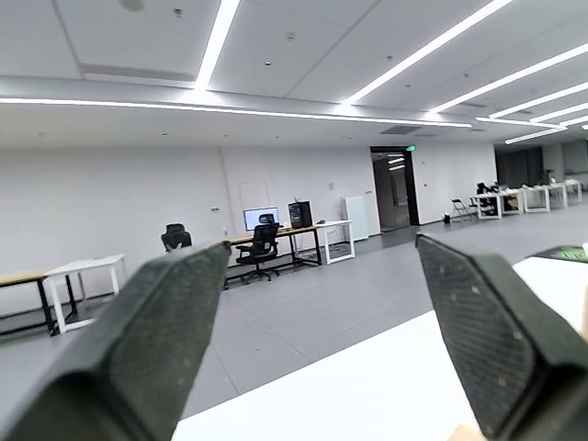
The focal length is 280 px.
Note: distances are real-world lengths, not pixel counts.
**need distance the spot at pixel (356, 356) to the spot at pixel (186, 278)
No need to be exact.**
Looks like 49 cm.

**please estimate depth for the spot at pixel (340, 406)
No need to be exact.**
About 38 cm.

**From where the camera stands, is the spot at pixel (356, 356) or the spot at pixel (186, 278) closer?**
The spot at pixel (186, 278) is nearer the lens.

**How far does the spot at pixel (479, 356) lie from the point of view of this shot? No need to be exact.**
About 6 cm.

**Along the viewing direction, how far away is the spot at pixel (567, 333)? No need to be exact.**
Approximately 5 cm.

